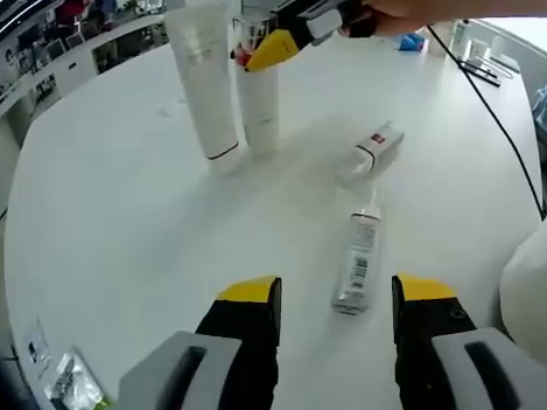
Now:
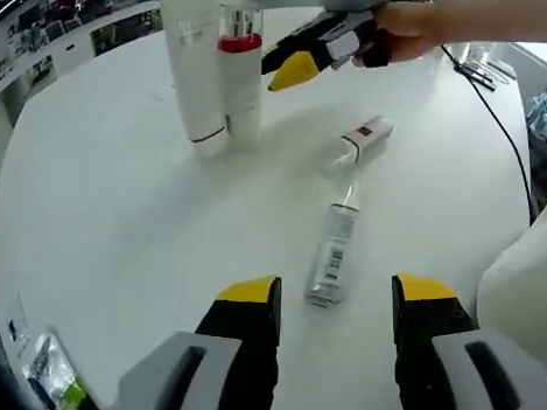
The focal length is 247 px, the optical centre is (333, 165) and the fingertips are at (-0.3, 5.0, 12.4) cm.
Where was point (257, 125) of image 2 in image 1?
[274, 139]
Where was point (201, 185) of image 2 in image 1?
[217, 200]
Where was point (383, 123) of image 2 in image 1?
[394, 129]
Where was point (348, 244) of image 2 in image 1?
[371, 252]
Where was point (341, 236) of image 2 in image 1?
[363, 245]
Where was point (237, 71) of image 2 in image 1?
[250, 86]
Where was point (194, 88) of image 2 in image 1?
[207, 106]
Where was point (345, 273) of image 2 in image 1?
[370, 282]
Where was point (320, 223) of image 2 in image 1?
[340, 233]
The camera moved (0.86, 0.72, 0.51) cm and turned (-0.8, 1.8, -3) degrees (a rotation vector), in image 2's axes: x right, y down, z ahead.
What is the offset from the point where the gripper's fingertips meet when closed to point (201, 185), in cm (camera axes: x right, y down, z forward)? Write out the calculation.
In image 1: (217, 200)
Lens distortion: too large to triangulate
Depth: about 23.0 cm
Right of the camera: about -13.7 cm
Down from the camera: about 2.0 cm
From the fingertips = (right, down, depth) - fingertips = (-13.7, 2.0, 23.0) - (-0.3, 5.0, 12.4) = (-13.4, -3.0, 10.6) cm
Would closing now pinch that exact spot? no
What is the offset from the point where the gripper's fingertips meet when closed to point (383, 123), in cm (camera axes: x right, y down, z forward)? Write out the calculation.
In image 1: (394, 129)
Lens distortion: small
Corrected for the turn = (394, 129) rotated by (0.8, -1.8, 3) degrees = (388, 129)
Disparity in y = 129 - 123 = 6 px, too small to triangulate
Depth: about 31.6 cm
Right of the camera: about 6.6 cm
Down from the camera: about -5.6 cm
From the fingertips = (right, down, depth) - fingertips = (6.6, -5.6, 31.6) - (-0.3, 5.0, 12.4) = (6.9, -10.6, 19.2) cm
Would closing now pinch that exact spot? no
